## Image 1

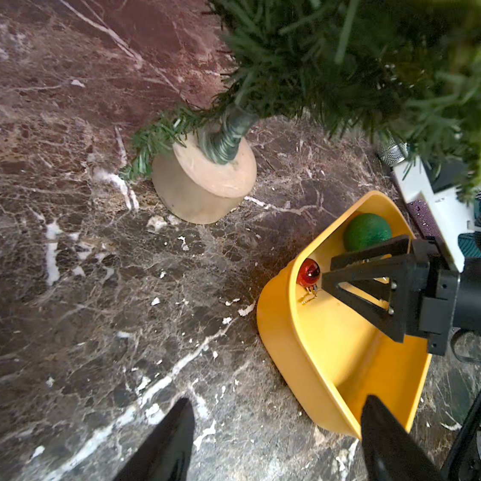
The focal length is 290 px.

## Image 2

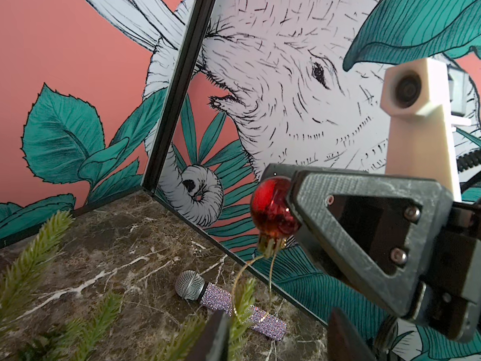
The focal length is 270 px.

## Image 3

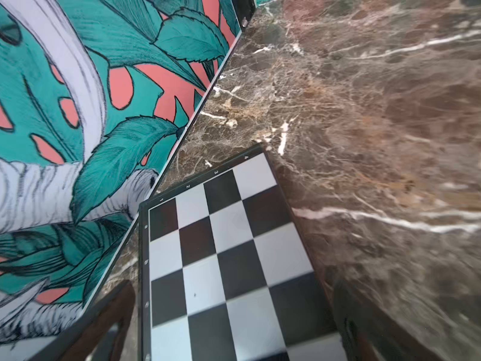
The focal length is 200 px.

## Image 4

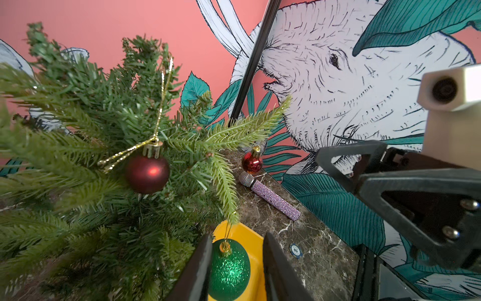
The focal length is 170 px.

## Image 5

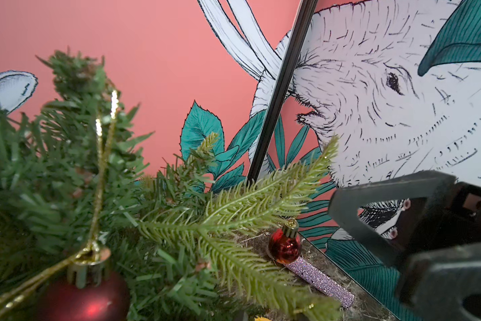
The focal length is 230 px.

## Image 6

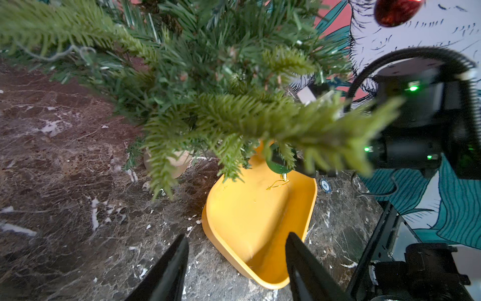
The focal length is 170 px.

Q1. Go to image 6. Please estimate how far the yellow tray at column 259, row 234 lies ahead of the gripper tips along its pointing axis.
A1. 0.145 metres.

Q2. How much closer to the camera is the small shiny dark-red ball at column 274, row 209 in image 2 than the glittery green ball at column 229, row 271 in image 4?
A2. 0.057 metres.

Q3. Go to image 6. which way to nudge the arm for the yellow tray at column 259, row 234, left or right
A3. Right.

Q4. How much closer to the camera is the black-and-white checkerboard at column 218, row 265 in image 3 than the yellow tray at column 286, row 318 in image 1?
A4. 0.045 metres.

